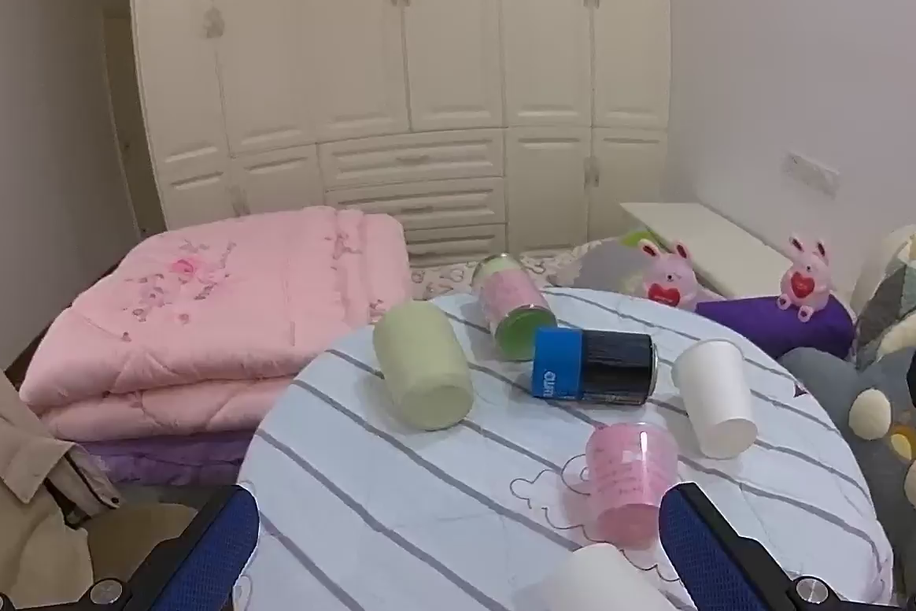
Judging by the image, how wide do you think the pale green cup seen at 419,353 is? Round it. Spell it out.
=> Three inches
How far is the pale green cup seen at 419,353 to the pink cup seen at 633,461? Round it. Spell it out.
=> Eight inches
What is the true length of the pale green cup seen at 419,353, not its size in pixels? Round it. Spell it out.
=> Five inches
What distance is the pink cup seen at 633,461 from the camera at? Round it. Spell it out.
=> Twelve inches
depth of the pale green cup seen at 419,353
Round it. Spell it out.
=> Sixteen inches
